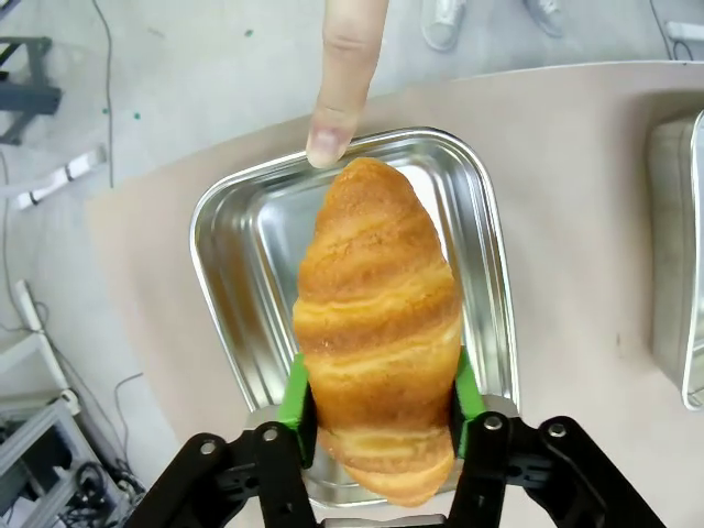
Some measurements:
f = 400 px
### Depth estimate for the spot at (141, 296), please.
A. 23.2 cm
B. 46.1 cm
C. 91.8 cm
A

### Estimate the true distance between the spot at (349, 169) and the spot at (672, 139).
A. 17.4 cm
B. 56.6 cm
C. 31.4 cm
D. 9.7 cm
A

### What distance is the spot at (349, 169) from the camera at?
A. 17.1 cm
B. 24.1 cm
C. 33.9 cm
D. 12.1 cm
D

### closer one? the spot at (672, 139) / the spot at (652, 121)
A. the spot at (672, 139)
B. the spot at (652, 121)
A

